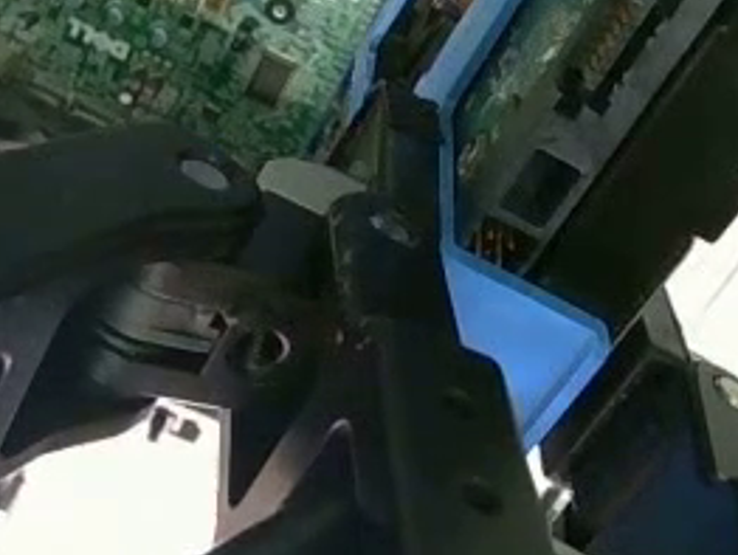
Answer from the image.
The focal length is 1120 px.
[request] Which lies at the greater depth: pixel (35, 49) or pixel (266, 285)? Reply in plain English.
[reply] Comparing pixel (266, 285) and pixel (35, 49), the more distant object is pixel (35, 49).
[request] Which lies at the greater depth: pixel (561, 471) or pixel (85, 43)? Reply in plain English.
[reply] Comparing pixel (85, 43) and pixel (561, 471), the more distant object is pixel (85, 43).
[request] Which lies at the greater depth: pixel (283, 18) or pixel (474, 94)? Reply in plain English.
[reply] Comparing pixel (474, 94) and pixel (283, 18), the more distant object is pixel (283, 18).
